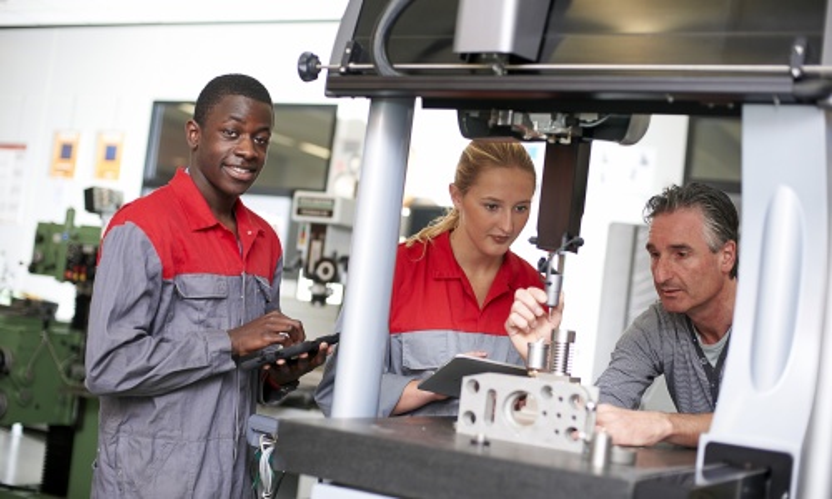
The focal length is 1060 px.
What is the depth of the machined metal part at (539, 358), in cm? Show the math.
Opposite edges: (538, 341), (538, 371)
Real size ≈ 3.7 cm
Apparent size = 371 - 341 = 30 px
Distance = focal length * real size / apparent size = 1060 * 3.7 / 30 = 130.7 cm
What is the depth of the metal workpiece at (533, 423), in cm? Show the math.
Opposite edges: (460, 398), (595, 418)
Real size ≈ 14.2 cm
Apparent size = sqrt((595 - 460)^2 + (418 - 398)^2) = 136 px
Distance = focal length * real size / apparent size = 1060 * 14.2 / 136 = 110.7 cm
